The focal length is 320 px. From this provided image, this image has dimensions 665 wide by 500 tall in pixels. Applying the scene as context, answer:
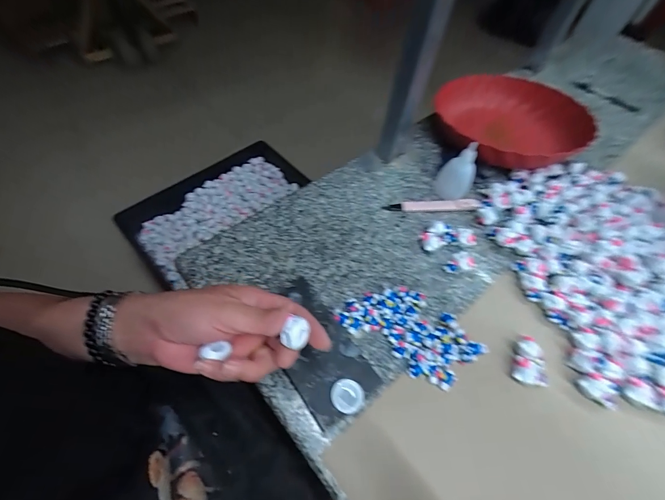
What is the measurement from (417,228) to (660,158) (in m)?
0.500

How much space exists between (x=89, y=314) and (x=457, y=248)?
0.420 metres

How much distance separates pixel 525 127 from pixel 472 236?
0.331 m

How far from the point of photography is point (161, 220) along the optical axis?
817mm

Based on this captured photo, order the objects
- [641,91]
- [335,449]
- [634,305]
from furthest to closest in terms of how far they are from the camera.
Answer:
1. [641,91]
2. [634,305]
3. [335,449]

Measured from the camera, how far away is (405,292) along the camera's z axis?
383 mm

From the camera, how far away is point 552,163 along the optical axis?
50.6cm

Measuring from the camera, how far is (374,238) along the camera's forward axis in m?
0.437

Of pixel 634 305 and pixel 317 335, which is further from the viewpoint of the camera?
pixel 634 305

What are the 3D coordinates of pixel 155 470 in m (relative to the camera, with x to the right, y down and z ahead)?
(-0.125, 0.154, 0.219)

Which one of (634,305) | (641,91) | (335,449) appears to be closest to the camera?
(335,449)

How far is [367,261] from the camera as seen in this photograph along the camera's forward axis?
0.416 meters

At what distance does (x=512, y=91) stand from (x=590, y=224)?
1.030 feet

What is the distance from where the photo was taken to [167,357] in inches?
9.98

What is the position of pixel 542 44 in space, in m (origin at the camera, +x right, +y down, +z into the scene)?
(0.463, -0.454, 0.712)

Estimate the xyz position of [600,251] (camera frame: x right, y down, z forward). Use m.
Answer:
(0.345, 0.003, 0.415)

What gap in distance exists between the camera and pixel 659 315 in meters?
0.379

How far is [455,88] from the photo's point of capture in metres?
0.593

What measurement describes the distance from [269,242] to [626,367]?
17.03 inches

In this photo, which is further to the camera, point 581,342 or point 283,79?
point 283,79

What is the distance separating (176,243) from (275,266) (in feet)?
1.637

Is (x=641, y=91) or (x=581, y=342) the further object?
(x=641, y=91)

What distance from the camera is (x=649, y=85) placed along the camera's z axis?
2.352ft
